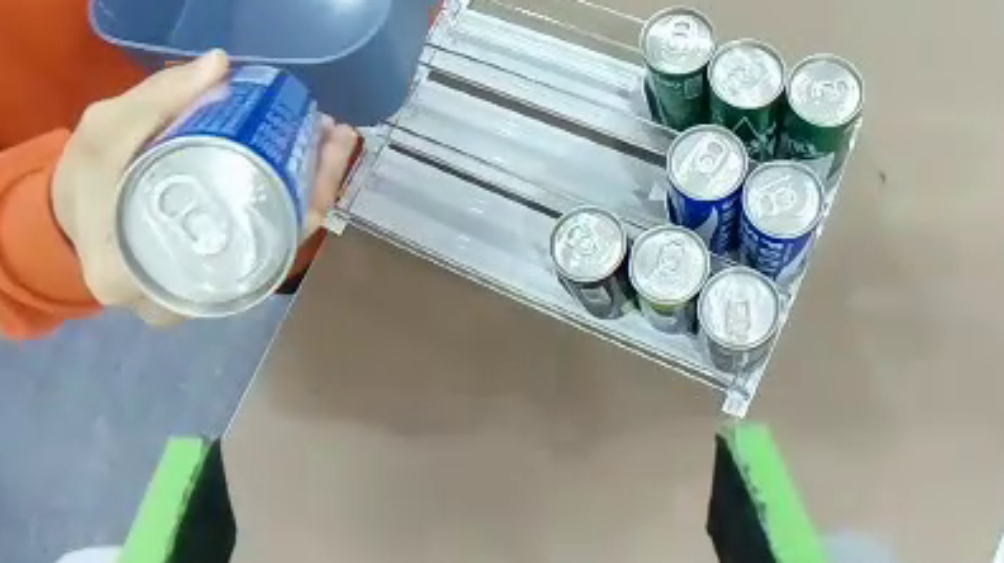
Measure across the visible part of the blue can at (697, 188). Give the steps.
Real span ~ 4.5 cm
Edge pixels: (668, 188), (739, 188)
Span in pixels = 739 - 668 = 71 px
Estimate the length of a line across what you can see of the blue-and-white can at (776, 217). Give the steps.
Real span ~ 4.8 cm
Edge pixels: (743, 204), (814, 233)
Span in pixels = sqrt((814 - 743)**2 + (233 - 204)**2) = 77 px
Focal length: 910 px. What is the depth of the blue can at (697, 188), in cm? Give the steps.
Distance from the camera = focal length * real span / span in pixels = 910 * 4.5 / 71 = 57.7 cm
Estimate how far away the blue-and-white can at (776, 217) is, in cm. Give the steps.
Distance from the camera = focal length * real span / span in pixels = 910 * 4.8 / 77 = 56.7 cm
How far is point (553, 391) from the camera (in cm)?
67.6
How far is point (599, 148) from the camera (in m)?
0.732
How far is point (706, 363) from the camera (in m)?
0.645
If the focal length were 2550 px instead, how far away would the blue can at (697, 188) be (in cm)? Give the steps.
Distance from the camera = focal length * real span / span in pixels = 2550 * 4.5 / 71 = 161.6 cm
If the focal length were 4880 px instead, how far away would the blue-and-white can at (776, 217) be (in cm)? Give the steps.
Distance from the camera = focal length * real span / span in pixels = 4880 * 4.8 / 77 = 304.2 cm
